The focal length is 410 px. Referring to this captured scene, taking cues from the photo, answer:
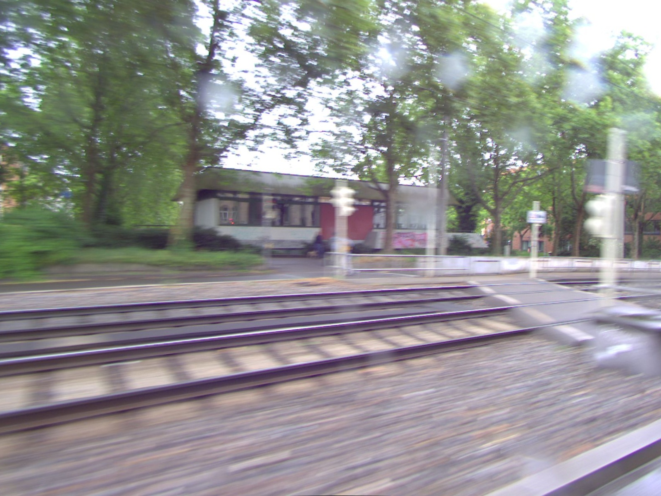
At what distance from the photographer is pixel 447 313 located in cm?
807

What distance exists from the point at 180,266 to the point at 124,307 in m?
8.30

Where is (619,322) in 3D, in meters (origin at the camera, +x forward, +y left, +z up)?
(4.67, -3.40, -0.84)

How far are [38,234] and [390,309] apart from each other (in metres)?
11.4

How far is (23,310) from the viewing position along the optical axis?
6875 mm

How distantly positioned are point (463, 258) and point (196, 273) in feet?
36.0

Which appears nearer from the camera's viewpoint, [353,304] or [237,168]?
[353,304]

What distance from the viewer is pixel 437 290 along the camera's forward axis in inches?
465

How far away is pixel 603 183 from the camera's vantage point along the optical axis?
624 cm

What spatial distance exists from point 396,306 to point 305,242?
1775 cm

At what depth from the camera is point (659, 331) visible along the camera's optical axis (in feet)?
14.5

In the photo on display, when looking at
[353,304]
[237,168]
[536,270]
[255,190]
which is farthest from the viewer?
[255,190]

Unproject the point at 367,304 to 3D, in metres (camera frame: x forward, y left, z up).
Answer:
(8.10, -0.74, -1.08)

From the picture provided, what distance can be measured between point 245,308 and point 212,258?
9468mm

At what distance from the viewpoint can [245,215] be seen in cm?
3308

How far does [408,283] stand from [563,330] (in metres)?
5.86

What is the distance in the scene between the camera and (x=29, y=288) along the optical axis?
8311mm

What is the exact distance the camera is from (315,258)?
73.4ft

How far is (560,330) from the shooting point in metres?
6.47

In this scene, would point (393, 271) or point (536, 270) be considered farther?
point (536, 270)

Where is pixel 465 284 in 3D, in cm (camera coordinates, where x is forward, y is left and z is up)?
(1316, -442, -114)

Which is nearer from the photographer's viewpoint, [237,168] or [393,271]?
[393,271]

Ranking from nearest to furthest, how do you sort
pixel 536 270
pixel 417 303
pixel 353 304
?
pixel 353 304 → pixel 417 303 → pixel 536 270
